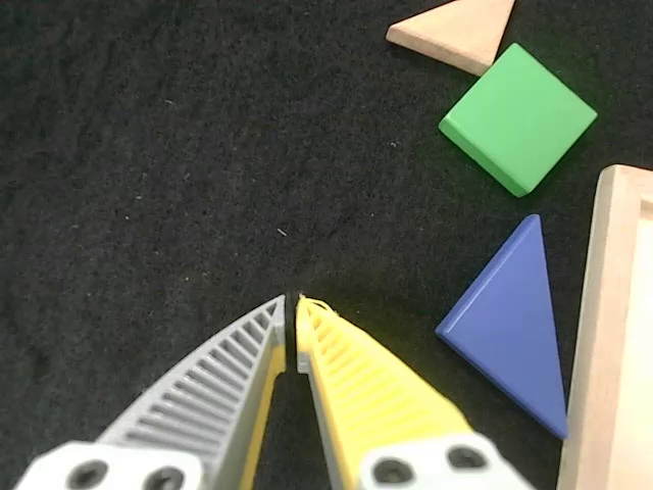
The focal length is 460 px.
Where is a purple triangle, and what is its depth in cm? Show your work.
Location: (515, 327)
Edge pixels: (443, 340), (554, 325)
Apparent size = √((554 - 443)² + (340 - 325)²) = 112 px
Actual size ≈ 3.3 cm
Depth = focal length · actual size / apparent size = 460 · 3.3 / 112 = 13.6 cm
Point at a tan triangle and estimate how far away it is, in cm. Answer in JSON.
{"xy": [454, 31], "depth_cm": 14.5}
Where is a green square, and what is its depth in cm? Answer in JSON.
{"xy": [519, 116], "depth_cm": 14.1}
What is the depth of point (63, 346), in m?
0.135
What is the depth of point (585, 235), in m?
0.145
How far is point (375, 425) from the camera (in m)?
0.084
